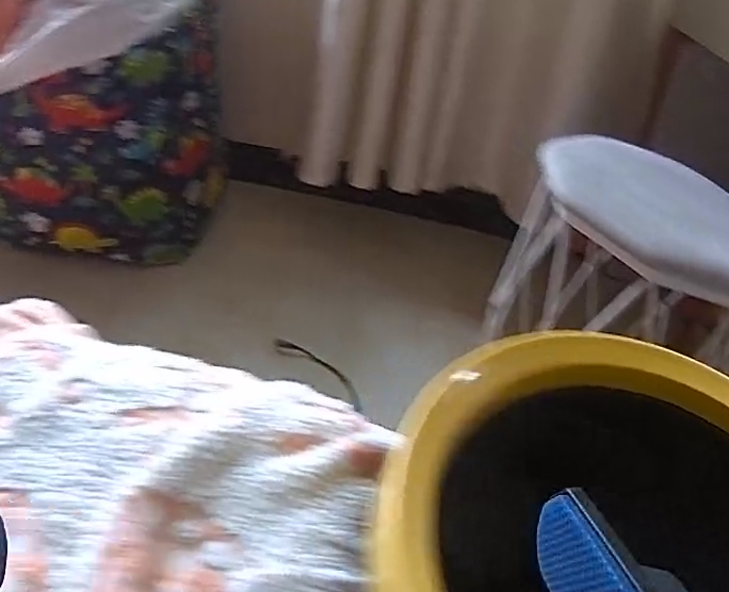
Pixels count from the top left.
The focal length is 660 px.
> closer to camera: the point at 184,58 or the point at 416,179? Answer in a sentence.
In this photo, of the point at 184,58 and the point at 416,179, the one closer to the camera is the point at 184,58.
> Hey, which is nearer the camera, the point at 635,215 or the point at 76,218? Answer in a sentence.
The nearer to the camera, of the point at 635,215 and the point at 76,218, is the point at 635,215.
> Tell me which of the point at 697,548 and the point at 697,284 sits nearer to the lens. Answer in a sentence.
Comparing how far the point at 697,548 and the point at 697,284 are from the camera, the nearer is the point at 697,548.
